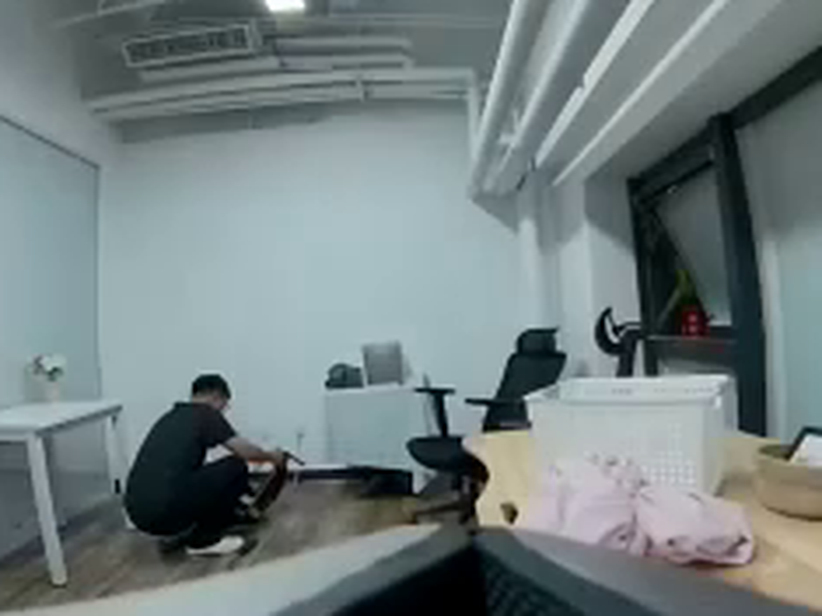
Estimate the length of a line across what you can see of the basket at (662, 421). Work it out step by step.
Actual size ≈ 34.8 cm
Opposite edges: (533, 434), (722, 434)
Apparent size = 722 - 533 = 189 px
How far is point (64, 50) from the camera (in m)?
2.945
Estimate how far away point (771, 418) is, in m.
1.788
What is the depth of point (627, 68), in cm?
197.0
